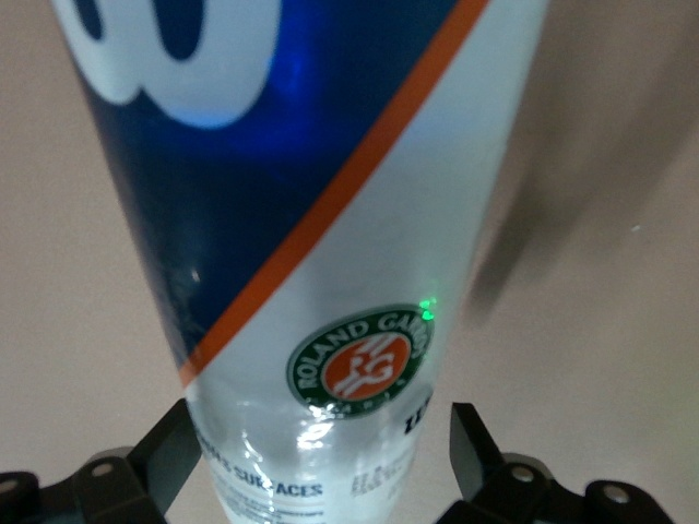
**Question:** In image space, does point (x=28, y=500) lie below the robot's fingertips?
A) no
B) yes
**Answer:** B)

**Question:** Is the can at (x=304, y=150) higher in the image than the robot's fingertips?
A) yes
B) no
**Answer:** A)

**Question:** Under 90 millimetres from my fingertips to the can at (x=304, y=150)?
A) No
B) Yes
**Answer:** A)

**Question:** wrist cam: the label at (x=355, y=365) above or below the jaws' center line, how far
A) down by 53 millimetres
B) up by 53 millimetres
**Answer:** B)

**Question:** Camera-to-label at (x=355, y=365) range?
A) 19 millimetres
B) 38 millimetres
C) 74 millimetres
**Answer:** C)

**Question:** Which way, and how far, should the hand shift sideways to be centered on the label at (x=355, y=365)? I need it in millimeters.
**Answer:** right by 11 millimetres

